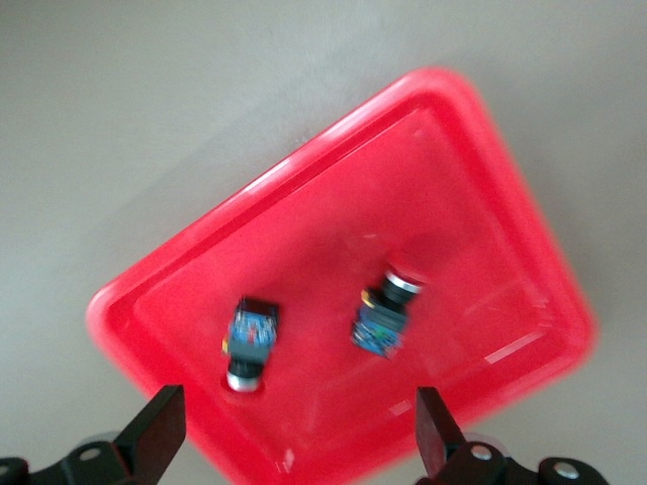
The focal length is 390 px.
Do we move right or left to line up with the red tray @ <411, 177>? Right
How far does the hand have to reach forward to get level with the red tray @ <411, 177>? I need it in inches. 5.6 in
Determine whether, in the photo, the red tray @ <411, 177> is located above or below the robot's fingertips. Above
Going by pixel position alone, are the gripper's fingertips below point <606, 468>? No
